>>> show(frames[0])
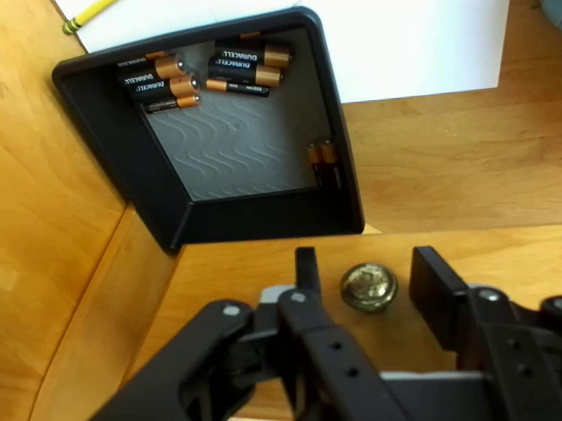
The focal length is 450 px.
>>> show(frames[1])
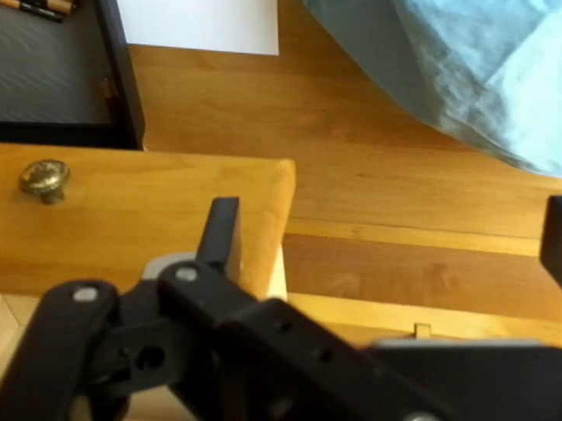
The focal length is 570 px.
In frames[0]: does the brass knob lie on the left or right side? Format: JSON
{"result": "right"}
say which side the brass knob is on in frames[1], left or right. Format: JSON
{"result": "left"}
